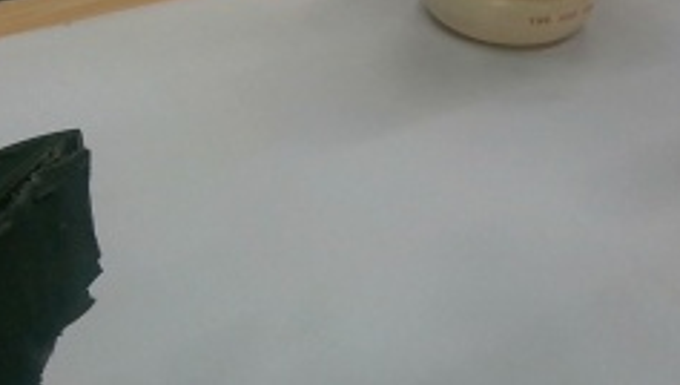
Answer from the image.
Q: At what distance from the camera does the spot at (532, 199) appear? A rough figure will do. Say it as you would aloud.
A: twenty-six centimetres
Q: what is distance of the spot at (242, 127) to the camera
A rough figure will do. Say it as you would aloud.
A: thirty centimetres
Q: Let me know the depth of the spot at (58, 214). A rough figure will do. Say it as you would aloud.
A: eight centimetres
Q: Please report the distance between the lens and the spot at (187, 165). A rough figure will do. Say it as you would aloud.
A: twenty-eight centimetres
Q: Say which is more distant from the camera: the spot at (523, 87) or the spot at (638, 257).
A: the spot at (523, 87)
Q: If I'm looking through this camera, how far away is the spot at (119, 107)? A rough figure will do. Say it as you would aloud.
A: thirty-one centimetres
Q: Based on this photo, what's the distance between the spot at (523, 87) and the spot at (532, 199)? A rough figure will do. Say it as you would aloud.
A: nine centimetres
